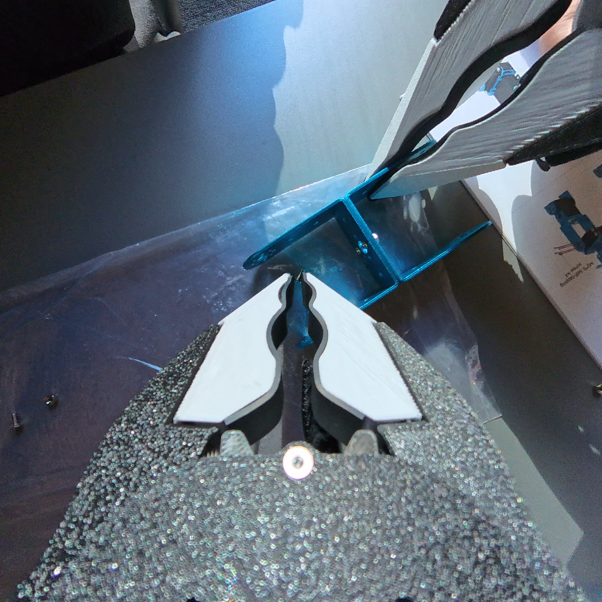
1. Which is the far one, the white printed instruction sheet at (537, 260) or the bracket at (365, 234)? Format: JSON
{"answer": "white printed instruction sheet"}
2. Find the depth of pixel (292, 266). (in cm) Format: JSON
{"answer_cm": 15.6}
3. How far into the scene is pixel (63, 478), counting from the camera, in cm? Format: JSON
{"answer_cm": 14.9}
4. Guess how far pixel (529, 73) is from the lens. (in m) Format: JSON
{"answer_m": 0.093}
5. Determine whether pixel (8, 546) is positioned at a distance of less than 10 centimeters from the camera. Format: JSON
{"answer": false}
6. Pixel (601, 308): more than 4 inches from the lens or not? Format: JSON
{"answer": true}
